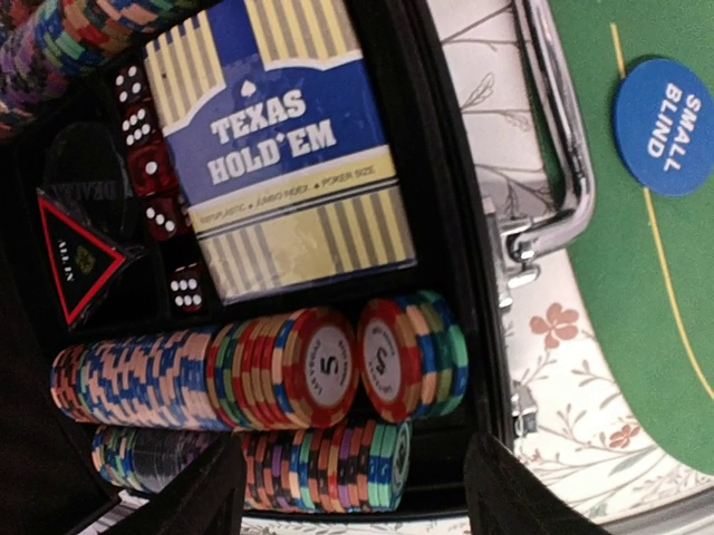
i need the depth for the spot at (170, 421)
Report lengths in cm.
About 11.9 centimeters
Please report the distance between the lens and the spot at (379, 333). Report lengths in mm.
About 117 millimeters
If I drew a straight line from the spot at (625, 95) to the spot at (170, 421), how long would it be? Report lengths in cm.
About 19.5 centimeters
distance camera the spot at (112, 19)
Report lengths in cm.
About 8.6 centimeters
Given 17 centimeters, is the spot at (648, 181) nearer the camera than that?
Yes
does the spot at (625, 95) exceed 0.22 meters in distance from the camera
No
